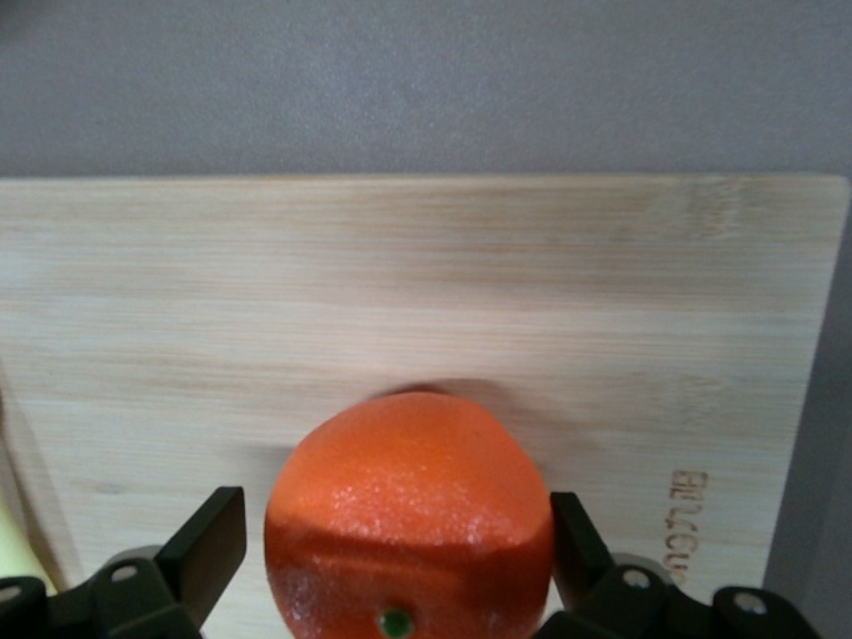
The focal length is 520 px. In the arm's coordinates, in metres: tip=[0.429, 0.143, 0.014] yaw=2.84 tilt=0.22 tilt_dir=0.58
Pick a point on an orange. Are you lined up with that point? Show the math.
Orange: at (409, 522)
Where the gripper would land: (402, 505)
Offset right in the image ~ 0.013 m
Offset up in the image ~ 0.031 m, ignoring height (the point only appears below the landing spot because of the viewpoint)
Image right, in the arm's axes = (cos(yaw), sin(yaw)) = (cos(2.84), sin(2.84)) = (-0.955, 0.297)
Image up, in the arm's axes = (-sin(yaw), cos(yaw)) = (-0.297, -0.955)
Move = offset right * image right + offset up * image up = 0.013 * (-0.955, 0.297) + 0.031 * (-0.297, -0.955) = (-0.022, -0.026) m
Goal = tip + move = (0.429, 0.143) + (-0.022, -0.026) = (0.407, 0.117) m
Length of the move = sqrt((-0.022)**2 + (-0.026)**2) = 0.034 m
Lined up (within 0.02 m)? 0.034 >= 0.02, so no
